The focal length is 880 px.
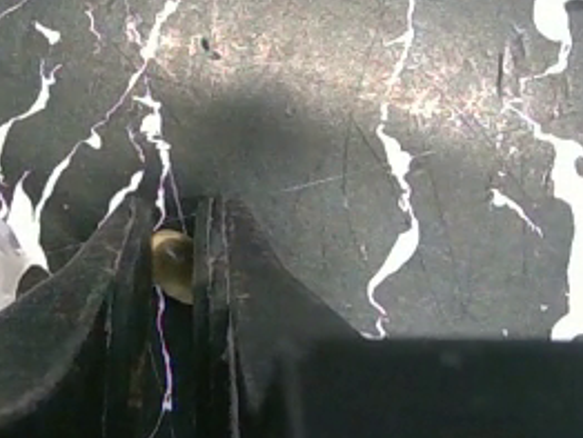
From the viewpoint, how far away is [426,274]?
0.160m

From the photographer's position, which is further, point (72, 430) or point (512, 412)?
point (72, 430)

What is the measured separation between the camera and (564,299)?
0.162 meters

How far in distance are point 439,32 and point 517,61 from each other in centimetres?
1.5

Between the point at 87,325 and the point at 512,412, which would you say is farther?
the point at 87,325

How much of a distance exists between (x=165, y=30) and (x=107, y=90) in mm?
15

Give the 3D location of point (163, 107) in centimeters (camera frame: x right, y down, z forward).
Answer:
(-2.3, -2.0, 15.3)

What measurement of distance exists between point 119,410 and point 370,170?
6.9 cm

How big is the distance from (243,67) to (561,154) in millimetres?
59

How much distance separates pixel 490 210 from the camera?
159mm

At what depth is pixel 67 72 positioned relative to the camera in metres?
0.151

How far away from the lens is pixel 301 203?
0.514 feet

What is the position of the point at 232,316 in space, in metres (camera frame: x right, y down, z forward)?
(-0.006, 0.010, 0.092)

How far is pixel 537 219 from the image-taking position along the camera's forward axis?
0.160 metres

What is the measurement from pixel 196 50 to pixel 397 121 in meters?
0.038

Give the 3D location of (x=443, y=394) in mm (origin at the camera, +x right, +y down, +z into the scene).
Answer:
(6, 7, 35)

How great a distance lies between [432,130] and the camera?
15.7cm

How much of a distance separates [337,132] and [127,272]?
0.189 ft

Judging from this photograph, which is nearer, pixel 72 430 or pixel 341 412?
pixel 341 412

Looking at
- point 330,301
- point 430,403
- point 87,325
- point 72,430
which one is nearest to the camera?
point 430,403

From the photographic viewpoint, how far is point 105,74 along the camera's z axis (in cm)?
15.2

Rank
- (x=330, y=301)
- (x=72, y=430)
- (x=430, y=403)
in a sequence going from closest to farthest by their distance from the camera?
(x=430, y=403)
(x=72, y=430)
(x=330, y=301)

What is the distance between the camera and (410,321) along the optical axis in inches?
6.31
